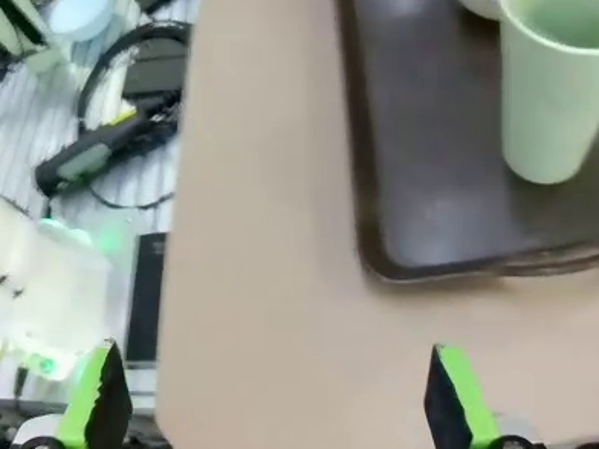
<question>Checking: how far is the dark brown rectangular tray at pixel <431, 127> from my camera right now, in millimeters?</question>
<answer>Approximately 442 millimeters.</answer>
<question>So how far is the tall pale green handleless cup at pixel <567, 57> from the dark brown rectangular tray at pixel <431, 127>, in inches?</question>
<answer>Approximately 7.4 inches.</answer>
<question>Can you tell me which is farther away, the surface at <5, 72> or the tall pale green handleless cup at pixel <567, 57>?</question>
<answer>The more distant is the surface at <5, 72>.</answer>
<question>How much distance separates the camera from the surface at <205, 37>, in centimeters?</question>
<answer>It's roughly 56.4 centimeters from the lens.</answer>
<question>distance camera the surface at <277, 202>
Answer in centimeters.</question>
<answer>45.3 centimeters or so.</answer>
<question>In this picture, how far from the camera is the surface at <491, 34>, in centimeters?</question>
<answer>The depth is 46.7 centimeters.</answer>
